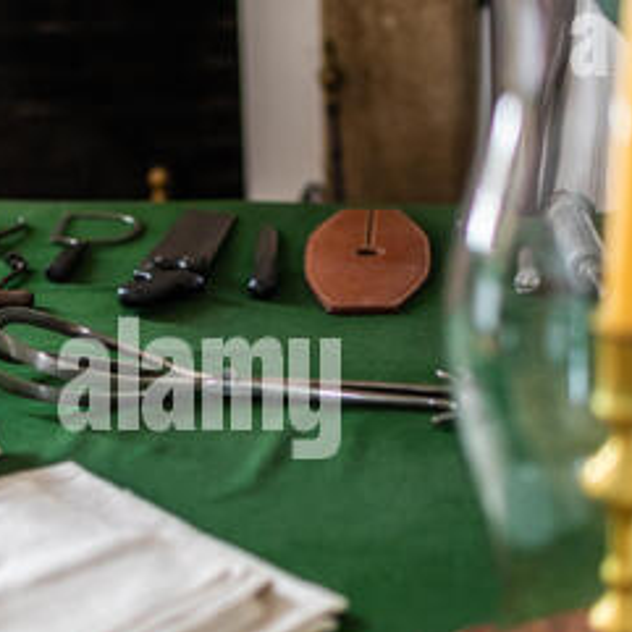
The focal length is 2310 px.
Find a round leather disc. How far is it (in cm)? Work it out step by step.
Location: (365, 260)
Opposite edges: (308, 276), (428, 245)
Apparent span = √((428 - 308)² + (276 - 245)²) = 124 px
Physical span ≈ 9.4 cm
Depth = focal length × physical span / apparent span = 2310 × 9.4 / 124 = 175.1 cm
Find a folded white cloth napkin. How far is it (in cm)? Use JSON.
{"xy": [30, 612], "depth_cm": 121.0}
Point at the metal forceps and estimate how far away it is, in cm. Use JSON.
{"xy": [166, 371], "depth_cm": 152.2}
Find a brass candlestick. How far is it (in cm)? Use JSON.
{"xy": [622, 617], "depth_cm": 106.1}
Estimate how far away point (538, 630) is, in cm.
115.2
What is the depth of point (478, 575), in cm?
127.0
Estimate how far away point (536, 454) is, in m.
1.089
